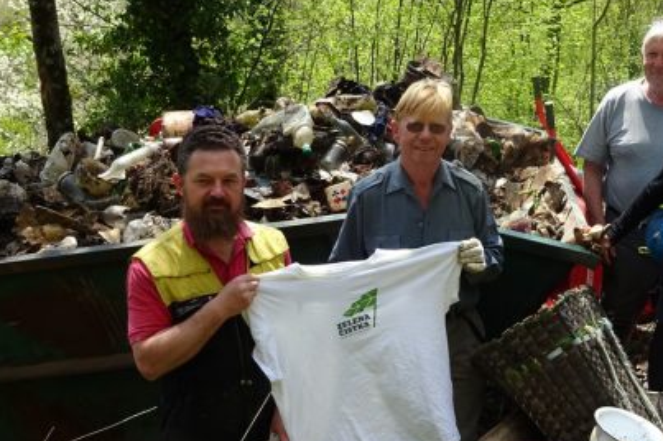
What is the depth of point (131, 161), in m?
4.207
